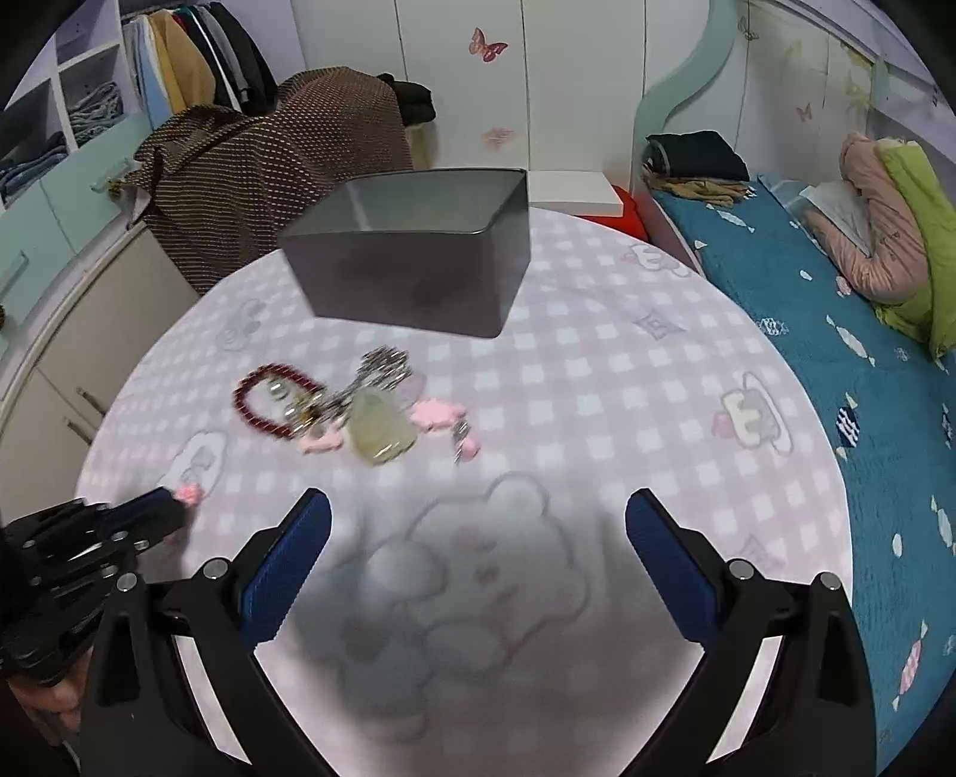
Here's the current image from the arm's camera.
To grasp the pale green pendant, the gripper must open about 28 mm.
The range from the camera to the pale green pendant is 170 mm.
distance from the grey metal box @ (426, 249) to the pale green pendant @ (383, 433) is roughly 91 mm
